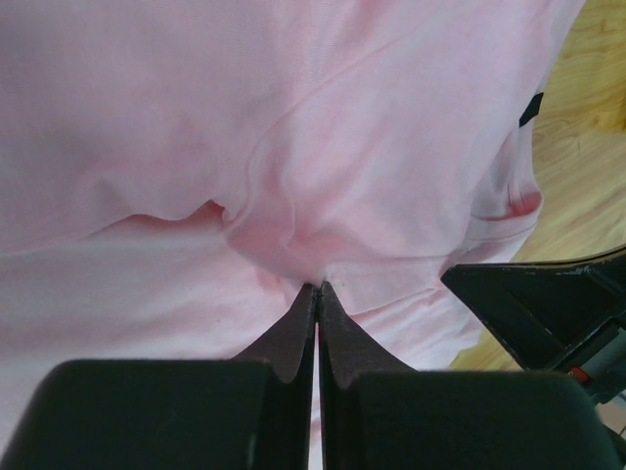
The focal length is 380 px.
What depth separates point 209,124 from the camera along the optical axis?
5.10 inches

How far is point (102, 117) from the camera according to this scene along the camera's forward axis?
0.11 m

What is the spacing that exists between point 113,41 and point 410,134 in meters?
0.13

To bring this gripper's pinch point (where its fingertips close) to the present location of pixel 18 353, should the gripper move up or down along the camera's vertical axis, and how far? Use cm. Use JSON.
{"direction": "down", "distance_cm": 2.0}

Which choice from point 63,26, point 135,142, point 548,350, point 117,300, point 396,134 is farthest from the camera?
point 548,350

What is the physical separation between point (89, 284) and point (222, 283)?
0.167 ft

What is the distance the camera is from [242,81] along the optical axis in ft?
0.42

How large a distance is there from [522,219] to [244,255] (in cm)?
21.9

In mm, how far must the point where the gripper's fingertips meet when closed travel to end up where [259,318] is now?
52

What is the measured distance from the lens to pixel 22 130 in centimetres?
10.4

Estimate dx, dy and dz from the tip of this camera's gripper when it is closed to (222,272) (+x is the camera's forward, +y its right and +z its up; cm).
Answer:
(1.5, -4.1, 0.5)

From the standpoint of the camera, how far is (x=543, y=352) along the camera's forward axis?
20.8 centimetres

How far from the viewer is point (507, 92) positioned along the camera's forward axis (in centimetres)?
20.6

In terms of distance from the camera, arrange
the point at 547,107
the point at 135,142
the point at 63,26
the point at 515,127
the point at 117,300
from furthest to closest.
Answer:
the point at 547,107 → the point at 515,127 → the point at 117,300 → the point at 135,142 → the point at 63,26

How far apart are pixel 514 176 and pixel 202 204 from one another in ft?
0.71

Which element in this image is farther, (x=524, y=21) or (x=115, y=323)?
(x=524, y=21)

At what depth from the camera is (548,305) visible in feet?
0.68

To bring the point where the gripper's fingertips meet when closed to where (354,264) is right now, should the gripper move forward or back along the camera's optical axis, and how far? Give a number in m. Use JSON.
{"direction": "forward", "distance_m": 0.059}

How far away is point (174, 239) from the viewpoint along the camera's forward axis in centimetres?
14.5

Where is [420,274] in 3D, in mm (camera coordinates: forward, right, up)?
(245, 64, -24)

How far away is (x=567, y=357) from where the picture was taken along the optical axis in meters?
0.20

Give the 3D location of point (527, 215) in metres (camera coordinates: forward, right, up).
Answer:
(0.282, 0.155, 0.016)

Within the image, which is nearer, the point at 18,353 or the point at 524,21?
the point at 18,353

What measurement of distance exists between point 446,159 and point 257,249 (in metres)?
0.11

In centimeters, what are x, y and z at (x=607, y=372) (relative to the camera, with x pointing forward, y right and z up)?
(18.4, 14.1, -6.6)

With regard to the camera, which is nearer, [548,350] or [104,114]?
[104,114]

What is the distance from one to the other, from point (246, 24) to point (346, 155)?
0.07 metres
